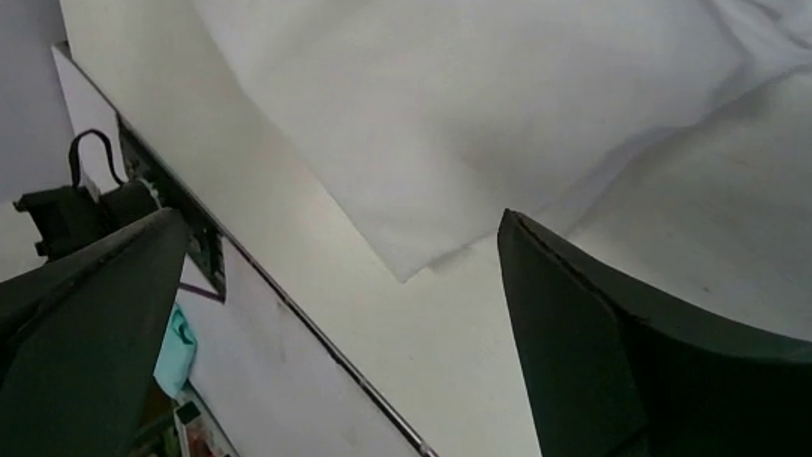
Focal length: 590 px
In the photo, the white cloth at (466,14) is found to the right of the gripper.
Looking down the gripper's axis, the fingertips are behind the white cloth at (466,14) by 0.12 metres.
